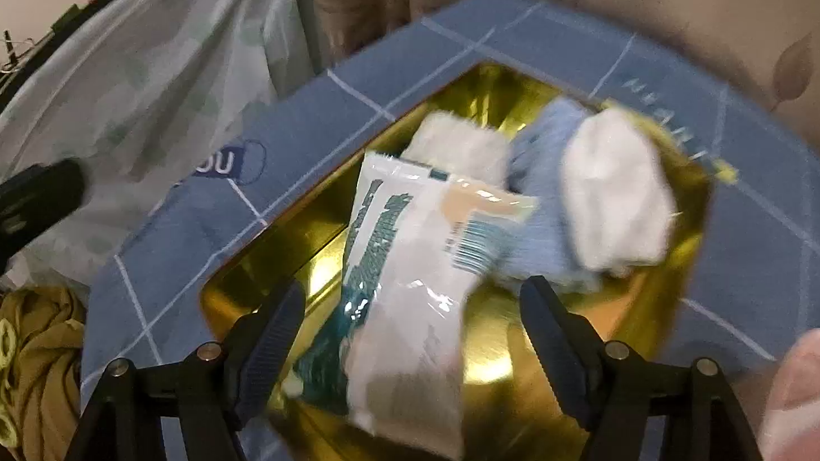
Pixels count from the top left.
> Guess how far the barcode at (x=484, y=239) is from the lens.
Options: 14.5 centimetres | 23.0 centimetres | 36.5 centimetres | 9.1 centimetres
14.5 centimetres
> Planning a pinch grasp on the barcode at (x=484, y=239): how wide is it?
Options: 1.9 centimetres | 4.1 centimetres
1.9 centimetres
